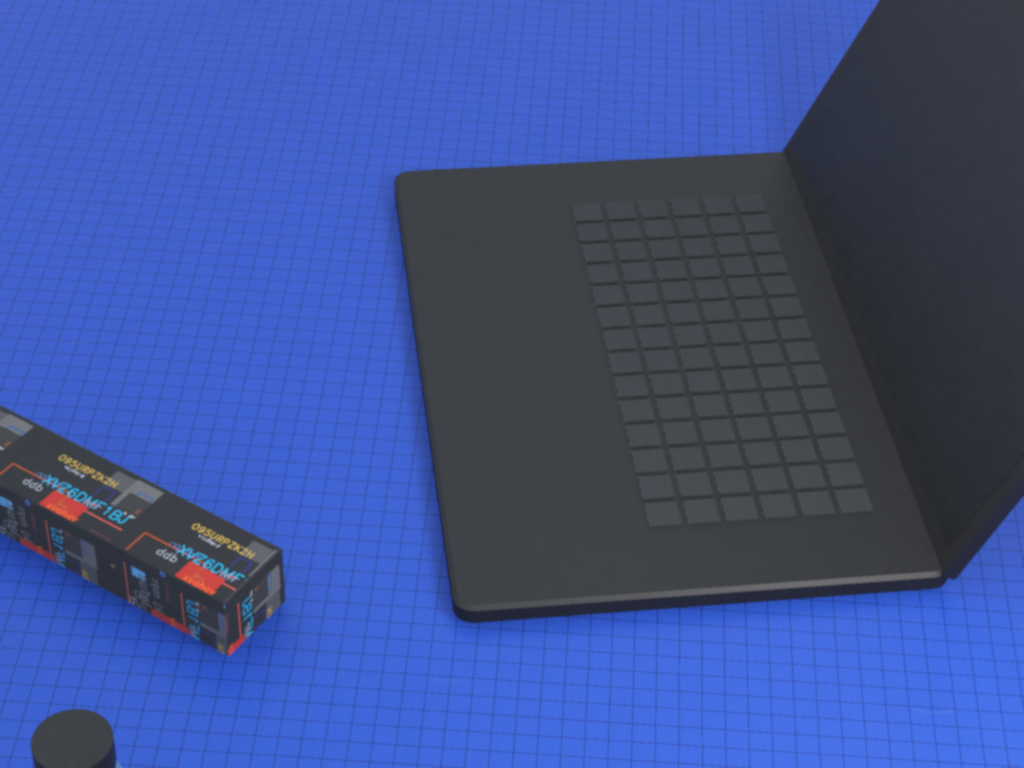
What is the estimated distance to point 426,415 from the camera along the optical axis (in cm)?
111.5

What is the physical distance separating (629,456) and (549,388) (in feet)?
0.211

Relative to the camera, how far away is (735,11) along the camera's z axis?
1.435m

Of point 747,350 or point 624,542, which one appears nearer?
point 624,542

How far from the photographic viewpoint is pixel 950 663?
3.297 feet

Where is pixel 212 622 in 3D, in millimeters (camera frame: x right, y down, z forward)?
(-136, 108, 987)

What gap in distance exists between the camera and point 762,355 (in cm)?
114.8

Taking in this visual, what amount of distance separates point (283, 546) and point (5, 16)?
524 mm

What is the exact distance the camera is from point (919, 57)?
1.175m

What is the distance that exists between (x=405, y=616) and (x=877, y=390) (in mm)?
284

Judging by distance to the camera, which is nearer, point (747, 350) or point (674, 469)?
point (674, 469)

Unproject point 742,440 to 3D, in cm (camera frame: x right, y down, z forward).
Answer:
(11.7, 2.9, 109.9)

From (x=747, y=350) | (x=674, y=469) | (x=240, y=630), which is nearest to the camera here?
(x=240, y=630)

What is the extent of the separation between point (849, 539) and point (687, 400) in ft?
0.403

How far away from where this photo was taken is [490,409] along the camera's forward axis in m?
1.112

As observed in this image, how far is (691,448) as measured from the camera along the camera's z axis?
109.2 cm

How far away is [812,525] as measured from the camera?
1.054 metres

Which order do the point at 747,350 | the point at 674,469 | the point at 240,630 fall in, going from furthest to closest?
the point at 747,350
the point at 674,469
the point at 240,630

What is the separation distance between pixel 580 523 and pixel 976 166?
272 mm

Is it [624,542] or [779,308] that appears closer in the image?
[624,542]

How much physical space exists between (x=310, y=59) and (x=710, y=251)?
317mm

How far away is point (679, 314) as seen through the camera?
1.173m

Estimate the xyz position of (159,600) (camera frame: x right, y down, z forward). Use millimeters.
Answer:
(-163, 100, 1003)
